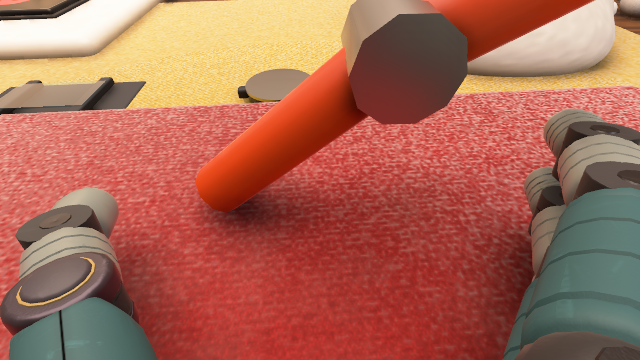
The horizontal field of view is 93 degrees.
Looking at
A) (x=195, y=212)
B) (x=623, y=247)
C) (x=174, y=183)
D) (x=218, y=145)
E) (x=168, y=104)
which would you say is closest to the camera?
(x=623, y=247)

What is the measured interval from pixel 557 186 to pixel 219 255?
21.0cm

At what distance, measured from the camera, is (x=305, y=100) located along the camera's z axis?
0.17 meters

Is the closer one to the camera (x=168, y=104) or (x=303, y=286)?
(x=303, y=286)

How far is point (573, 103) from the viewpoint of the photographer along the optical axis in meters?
0.35

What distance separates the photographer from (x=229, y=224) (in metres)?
0.23

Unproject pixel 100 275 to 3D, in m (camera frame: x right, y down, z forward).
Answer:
(-0.083, 0.036, 0.114)

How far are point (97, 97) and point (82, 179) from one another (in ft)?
0.78

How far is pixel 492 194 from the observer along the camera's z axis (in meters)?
0.25

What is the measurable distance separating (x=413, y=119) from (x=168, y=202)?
200mm

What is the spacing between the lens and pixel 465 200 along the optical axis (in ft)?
0.80

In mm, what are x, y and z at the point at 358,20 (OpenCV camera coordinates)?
(19, -79, 150)

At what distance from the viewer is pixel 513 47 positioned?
18.22 inches

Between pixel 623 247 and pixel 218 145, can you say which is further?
pixel 218 145

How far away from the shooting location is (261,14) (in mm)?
756

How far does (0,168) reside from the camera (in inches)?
11.12

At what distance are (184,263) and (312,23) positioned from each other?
648mm

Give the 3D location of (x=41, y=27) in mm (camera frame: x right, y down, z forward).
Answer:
(-561, -307, 610)

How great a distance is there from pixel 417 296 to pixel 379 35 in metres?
0.15

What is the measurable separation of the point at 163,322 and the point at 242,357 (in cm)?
5.3

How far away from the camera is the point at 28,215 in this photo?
240mm

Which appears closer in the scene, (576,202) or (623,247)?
(623,247)

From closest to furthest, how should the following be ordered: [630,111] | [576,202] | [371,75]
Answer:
[576,202] → [371,75] → [630,111]
